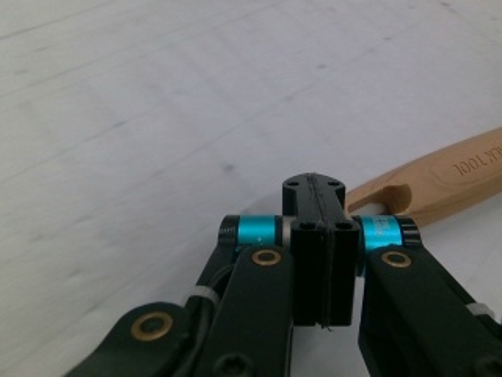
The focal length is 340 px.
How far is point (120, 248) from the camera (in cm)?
9.8
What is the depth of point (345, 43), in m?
0.16
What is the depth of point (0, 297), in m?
0.09
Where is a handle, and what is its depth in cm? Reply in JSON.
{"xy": [477, 165], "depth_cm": 12.3}
